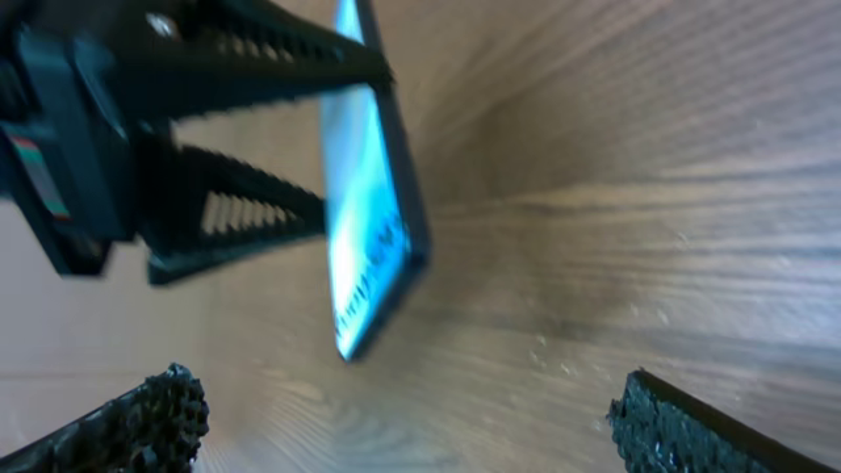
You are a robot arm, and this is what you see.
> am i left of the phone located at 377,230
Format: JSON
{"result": false}
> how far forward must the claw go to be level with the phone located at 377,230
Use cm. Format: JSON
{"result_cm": 4}
